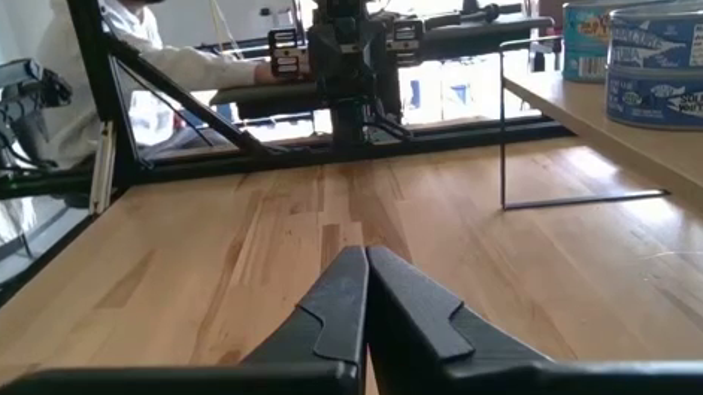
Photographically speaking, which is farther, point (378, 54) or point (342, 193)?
point (342, 193)

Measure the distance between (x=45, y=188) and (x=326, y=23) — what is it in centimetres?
54.6

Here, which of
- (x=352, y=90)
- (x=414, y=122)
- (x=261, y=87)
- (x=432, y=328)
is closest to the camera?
(x=432, y=328)

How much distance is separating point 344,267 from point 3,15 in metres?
3.403

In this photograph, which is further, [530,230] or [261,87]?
[261,87]

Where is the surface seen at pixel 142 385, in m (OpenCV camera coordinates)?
(-0.015, 0.013, 0.034)

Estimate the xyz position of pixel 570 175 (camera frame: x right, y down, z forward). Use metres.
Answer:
(0.274, -0.029, 0.621)

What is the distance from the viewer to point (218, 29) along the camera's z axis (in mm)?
3333

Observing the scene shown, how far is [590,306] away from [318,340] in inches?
14.52

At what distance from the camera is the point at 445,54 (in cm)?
116.6

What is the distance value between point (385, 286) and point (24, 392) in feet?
0.196

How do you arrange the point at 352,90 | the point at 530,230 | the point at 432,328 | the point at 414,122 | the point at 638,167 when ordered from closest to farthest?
the point at 432,328 → the point at 638,167 → the point at 530,230 → the point at 352,90 → the point at 414,122

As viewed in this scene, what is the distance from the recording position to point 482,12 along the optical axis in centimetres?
120.2

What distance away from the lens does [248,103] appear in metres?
1.041

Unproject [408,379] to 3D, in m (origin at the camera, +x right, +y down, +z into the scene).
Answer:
(0.008, 0.027, 0.072)

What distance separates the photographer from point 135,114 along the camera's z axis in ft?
2.507

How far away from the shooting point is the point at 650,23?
280mm

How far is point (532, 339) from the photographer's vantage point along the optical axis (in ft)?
1.149

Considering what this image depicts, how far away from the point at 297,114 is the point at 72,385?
106.6 centimetres

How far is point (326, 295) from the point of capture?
7.9cm

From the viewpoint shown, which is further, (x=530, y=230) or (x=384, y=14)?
(x=384, y=14)

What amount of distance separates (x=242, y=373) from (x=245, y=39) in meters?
3.604

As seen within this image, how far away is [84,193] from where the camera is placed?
76.3cm
